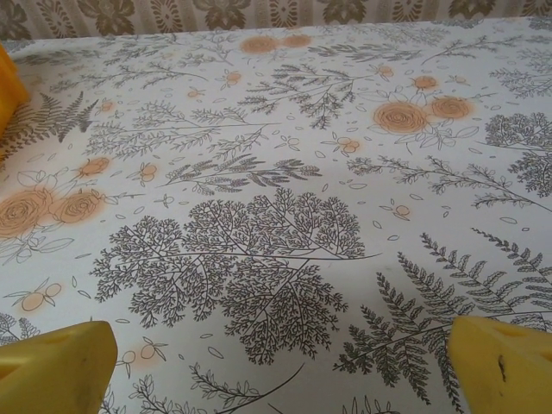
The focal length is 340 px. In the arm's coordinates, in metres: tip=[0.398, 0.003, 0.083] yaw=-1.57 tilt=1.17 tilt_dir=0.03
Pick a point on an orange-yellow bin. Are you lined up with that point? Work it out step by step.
Orange-yellow bin: at (14, 94)
Going straight down, the gripper lands at: (294, 394)
Offset right in the image ≈ -0.245 m
Offset up in the image ≈ 0.246 m
Image right, in the arm's axes = (cos(yaw), sin(yaw)) = (cos(-1.57), sin(-1.57)) = (0.001, -1.000)
Image up, in the arm's axes = (-sin(yaw), cos(yaw)) = (1.000, 0.001)
Move = offset right × image right + offset up × image up = -0.245 × (0.001, -1.000) + 0.246 × (1.000, 0.001) = (0.246, 0.245) m
New position = tip + move = (0.398, 0.003) + (0.246, 0.245) = (0.644, 0.248) m
Distance to move = √(0.246² + 0.245²) = 0.347 m
Lined up (within 0.02 m)? 0.347 ≥ 0.02, so no
